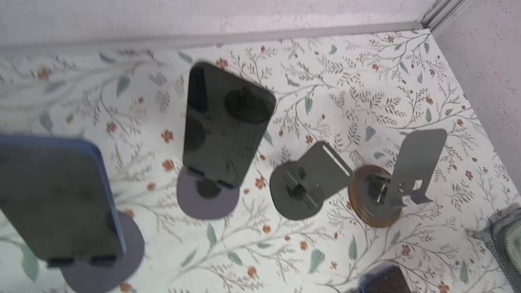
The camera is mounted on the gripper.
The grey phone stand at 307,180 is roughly 0.061 metres across.
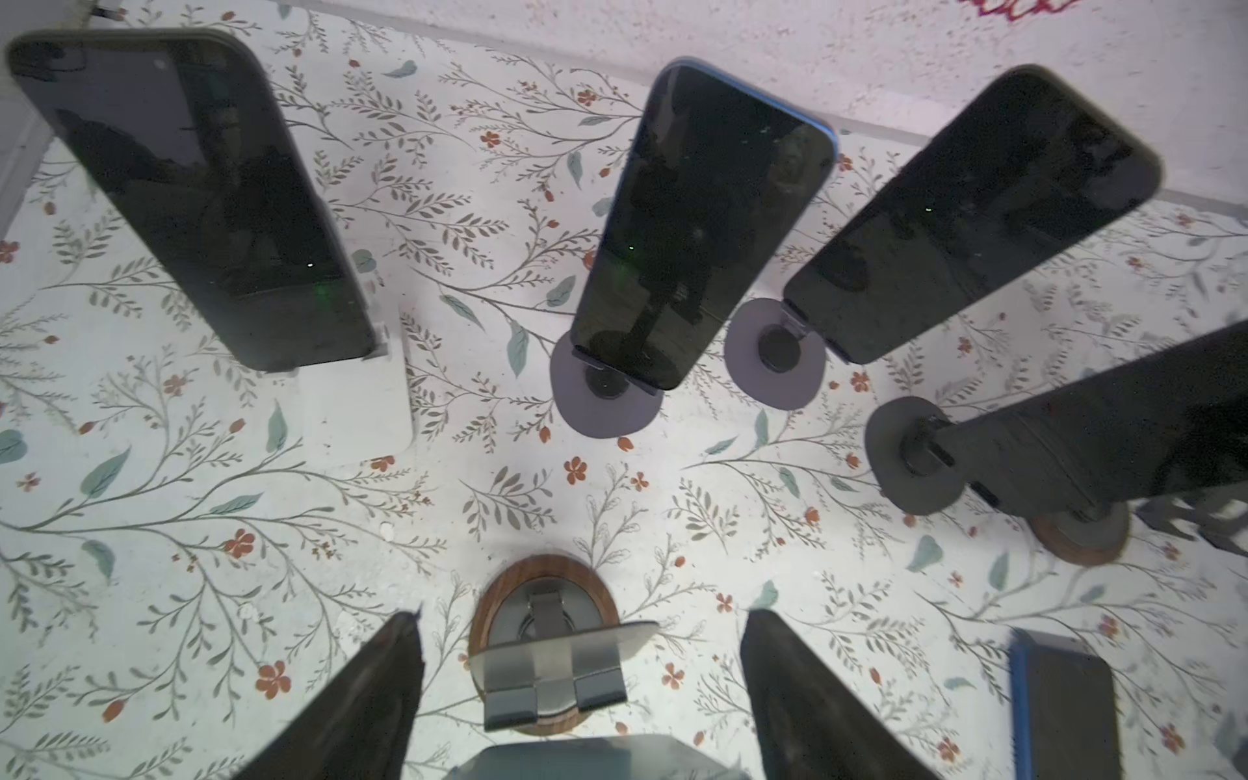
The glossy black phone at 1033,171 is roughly 0.071 metres across.
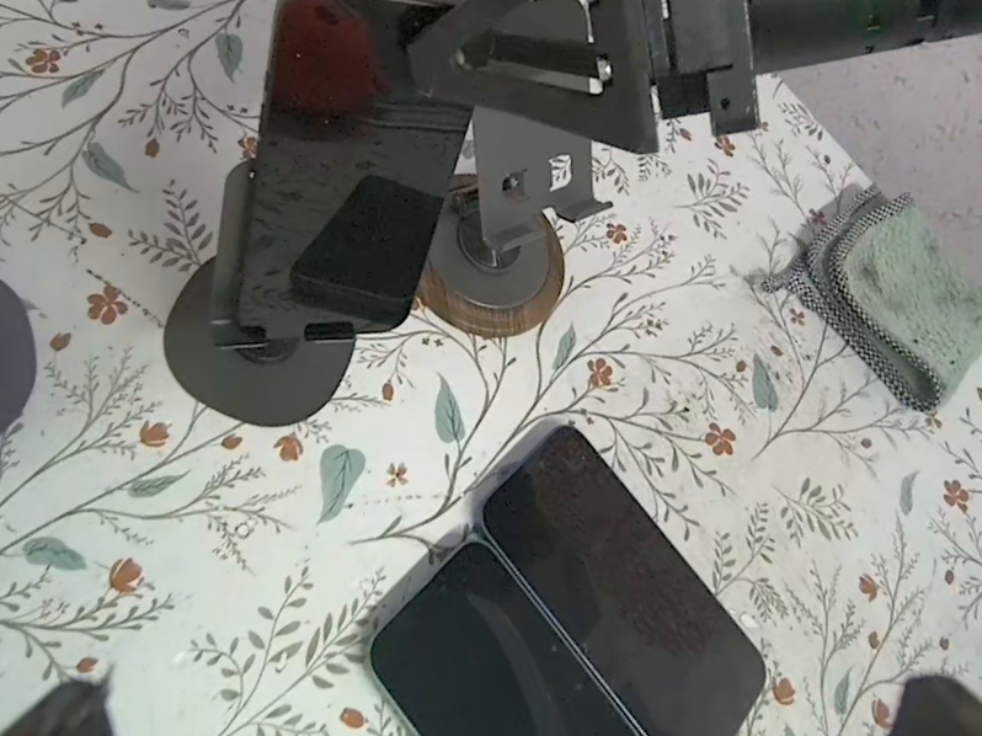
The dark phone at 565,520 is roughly 0.063 metres across.
